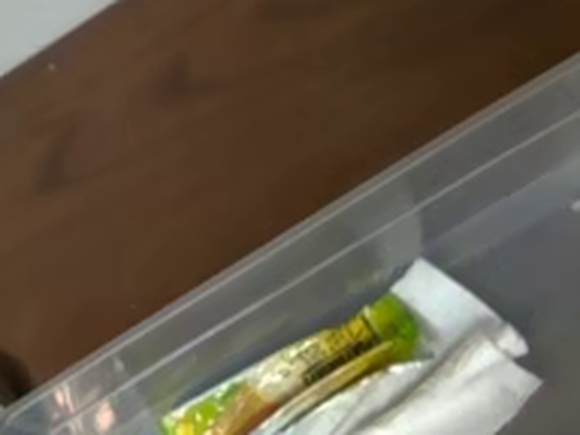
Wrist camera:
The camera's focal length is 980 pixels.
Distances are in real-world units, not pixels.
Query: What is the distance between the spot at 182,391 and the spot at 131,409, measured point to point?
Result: 0.027 m
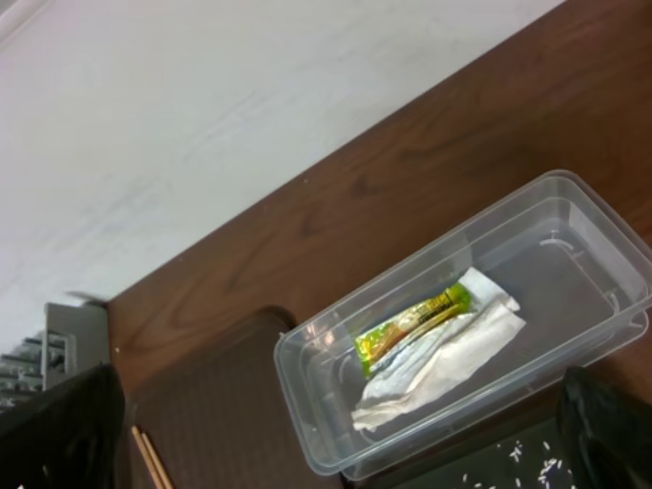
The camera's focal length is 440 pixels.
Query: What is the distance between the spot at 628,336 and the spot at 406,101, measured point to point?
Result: 0.386 m
